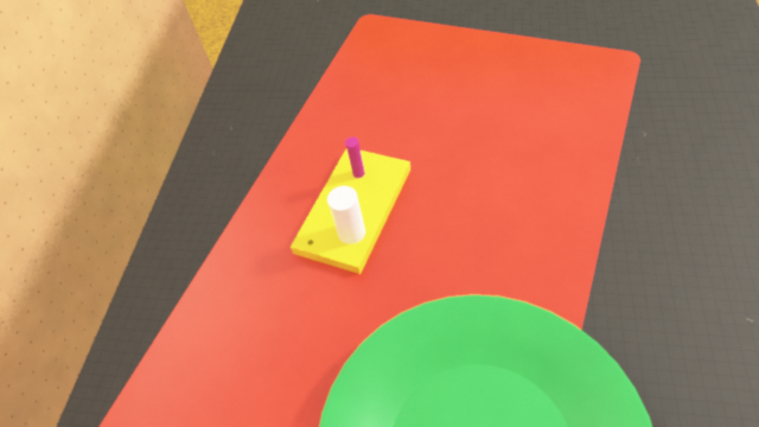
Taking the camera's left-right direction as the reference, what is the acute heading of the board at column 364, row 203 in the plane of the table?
68 degrees.
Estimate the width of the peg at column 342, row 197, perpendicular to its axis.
2.3 cm.
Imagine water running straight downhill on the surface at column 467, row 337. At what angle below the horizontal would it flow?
27 degrees.
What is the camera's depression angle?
53 degrees.
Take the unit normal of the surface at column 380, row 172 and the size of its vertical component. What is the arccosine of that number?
0 degrees.
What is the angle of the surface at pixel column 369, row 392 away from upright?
62 degrees.
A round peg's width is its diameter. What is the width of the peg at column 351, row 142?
1.1 cm.
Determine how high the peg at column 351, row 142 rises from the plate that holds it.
4.2 cm.
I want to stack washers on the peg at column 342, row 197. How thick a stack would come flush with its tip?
4.8 cm.
